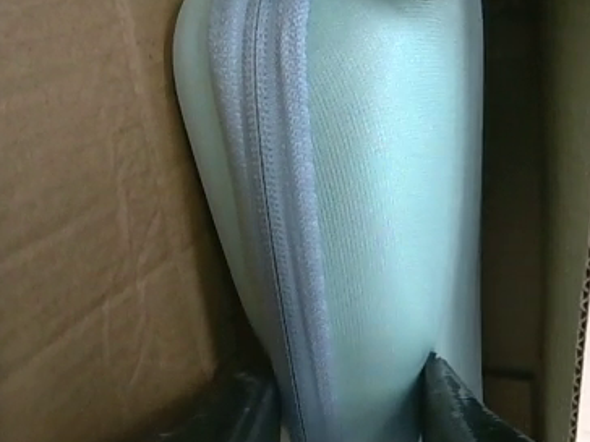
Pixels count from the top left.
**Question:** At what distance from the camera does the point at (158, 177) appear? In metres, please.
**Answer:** Estimated at 0.126 metres.

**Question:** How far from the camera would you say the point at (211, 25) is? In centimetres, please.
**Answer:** Somewhere near 11.1 centimetres.

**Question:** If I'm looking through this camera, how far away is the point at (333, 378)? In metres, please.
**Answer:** 0.127 metres.

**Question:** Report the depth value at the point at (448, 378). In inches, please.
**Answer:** I'd say 4.8 inches.

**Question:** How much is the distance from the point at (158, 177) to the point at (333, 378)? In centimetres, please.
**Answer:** Looks like 5.2 centimetres.

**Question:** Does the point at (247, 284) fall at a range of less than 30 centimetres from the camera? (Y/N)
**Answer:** Y

